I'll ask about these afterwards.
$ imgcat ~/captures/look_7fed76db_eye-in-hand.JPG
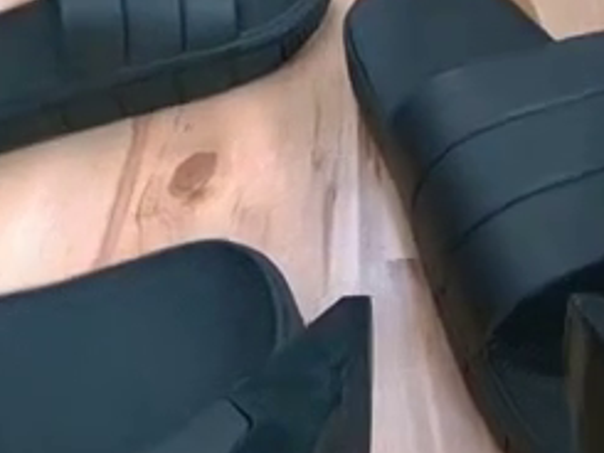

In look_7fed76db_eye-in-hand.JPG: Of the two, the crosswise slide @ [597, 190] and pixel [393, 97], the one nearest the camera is the crosswise slide @ [597, 190].
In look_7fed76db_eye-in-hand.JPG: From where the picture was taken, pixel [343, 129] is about 33.0 centimetres away.
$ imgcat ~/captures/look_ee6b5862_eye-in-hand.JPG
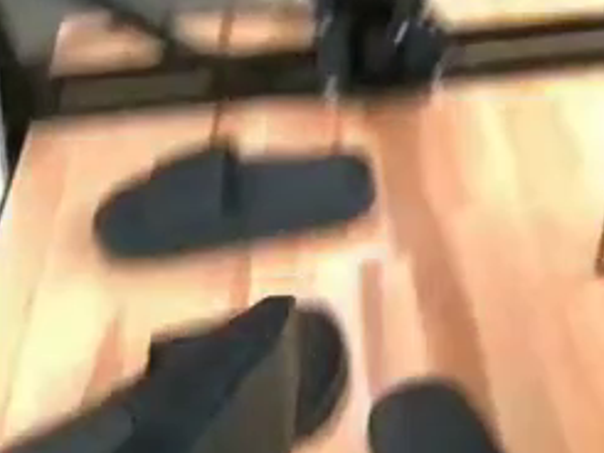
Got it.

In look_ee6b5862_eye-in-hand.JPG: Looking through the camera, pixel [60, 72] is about 86.8 centimetres away.
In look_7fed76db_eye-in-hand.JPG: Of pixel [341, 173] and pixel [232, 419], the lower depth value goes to pixel [232, 419].
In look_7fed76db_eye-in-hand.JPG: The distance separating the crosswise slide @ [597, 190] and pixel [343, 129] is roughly 14.9 centimetres.
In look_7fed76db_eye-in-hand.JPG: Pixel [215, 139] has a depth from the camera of 34.2 centimetres.
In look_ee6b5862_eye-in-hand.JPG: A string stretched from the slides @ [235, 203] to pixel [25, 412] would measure 22.0 centimetres.
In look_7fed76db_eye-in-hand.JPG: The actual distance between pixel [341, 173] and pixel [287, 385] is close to 23.5 centimetres.
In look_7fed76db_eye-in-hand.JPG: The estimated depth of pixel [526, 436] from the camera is 19.0 centimetres.
